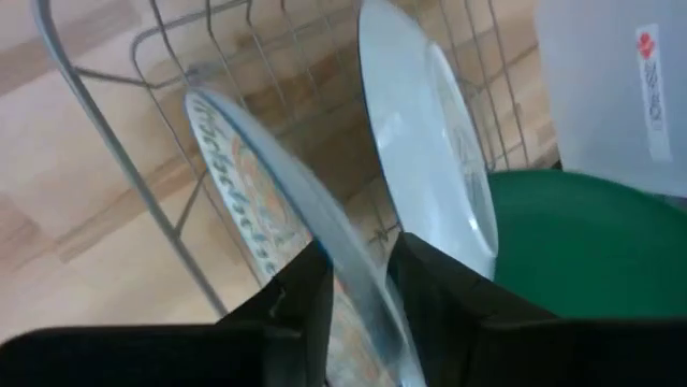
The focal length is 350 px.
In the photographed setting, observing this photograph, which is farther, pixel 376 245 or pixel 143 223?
pixel 376 245

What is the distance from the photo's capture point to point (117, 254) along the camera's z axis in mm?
240

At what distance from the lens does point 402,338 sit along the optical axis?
0.098m

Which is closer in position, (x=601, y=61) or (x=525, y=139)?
(x=601, y=61)

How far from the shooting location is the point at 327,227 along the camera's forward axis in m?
0.096

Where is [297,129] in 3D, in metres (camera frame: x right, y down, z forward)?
(-0.036, -0.049, 0.281)

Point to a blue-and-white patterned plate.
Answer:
(232,171)

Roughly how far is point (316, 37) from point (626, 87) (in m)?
0.265

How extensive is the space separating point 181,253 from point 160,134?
8.7 cm

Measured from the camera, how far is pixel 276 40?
26.4cm

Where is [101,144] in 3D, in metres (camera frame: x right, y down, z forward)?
(-0.158, -0.030, 0.228)

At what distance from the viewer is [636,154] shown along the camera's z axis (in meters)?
0.318

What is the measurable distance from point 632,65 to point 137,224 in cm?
39.9

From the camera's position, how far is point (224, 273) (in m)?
0.273

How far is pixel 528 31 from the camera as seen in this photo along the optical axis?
1.206 ft

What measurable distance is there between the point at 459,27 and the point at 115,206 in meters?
0.329

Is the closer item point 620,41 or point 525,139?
point 620,41

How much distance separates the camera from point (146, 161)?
0.787 ft
